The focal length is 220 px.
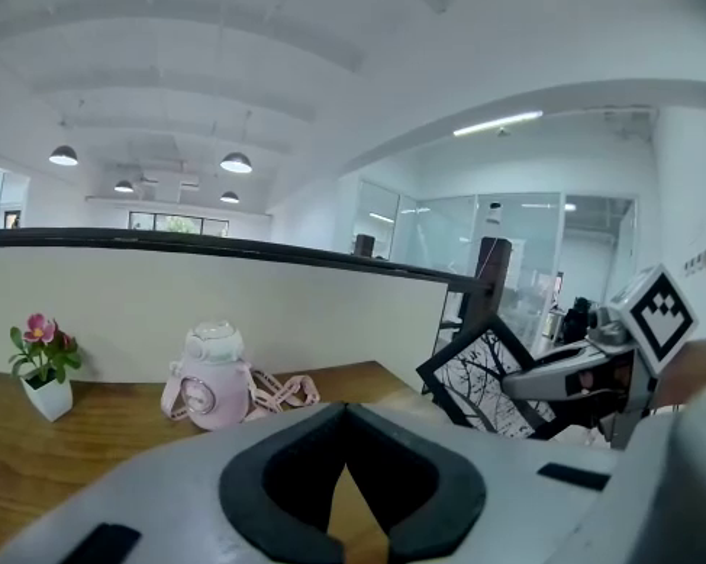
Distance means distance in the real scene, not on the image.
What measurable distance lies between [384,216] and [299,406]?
382.4 cm

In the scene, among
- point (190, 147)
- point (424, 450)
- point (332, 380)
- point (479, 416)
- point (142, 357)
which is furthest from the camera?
point (190, 147)

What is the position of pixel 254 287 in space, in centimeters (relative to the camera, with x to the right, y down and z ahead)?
(-18.8, 1.0, 39.4)

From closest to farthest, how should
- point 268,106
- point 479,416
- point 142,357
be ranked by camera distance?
point 479,416
point 142,357
point 268,106

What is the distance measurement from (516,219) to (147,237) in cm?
368.5

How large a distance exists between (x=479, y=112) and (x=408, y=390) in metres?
1.85

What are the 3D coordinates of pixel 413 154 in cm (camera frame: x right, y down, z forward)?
(114.5, -238.8, 374.3)

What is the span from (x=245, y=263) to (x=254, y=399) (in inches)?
9.44

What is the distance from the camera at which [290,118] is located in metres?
3.20

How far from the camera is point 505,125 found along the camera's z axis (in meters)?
2.17

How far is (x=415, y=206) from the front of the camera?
4.05 meters

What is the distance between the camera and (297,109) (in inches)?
119.39

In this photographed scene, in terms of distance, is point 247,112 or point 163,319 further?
point 247,112

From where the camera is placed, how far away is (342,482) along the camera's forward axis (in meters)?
0.22

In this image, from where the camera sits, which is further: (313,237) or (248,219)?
(248,219)

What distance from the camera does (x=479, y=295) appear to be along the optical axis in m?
1.10

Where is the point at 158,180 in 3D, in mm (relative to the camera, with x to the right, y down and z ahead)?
(-4351, -2402, 3701)

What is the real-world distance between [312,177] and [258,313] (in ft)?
12.16

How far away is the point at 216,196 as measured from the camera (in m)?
4.67

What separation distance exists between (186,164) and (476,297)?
19.588 ft

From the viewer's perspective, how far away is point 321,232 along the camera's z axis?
3421mm

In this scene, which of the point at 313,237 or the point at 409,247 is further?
the point at 409,247

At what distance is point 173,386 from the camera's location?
0.25 metres
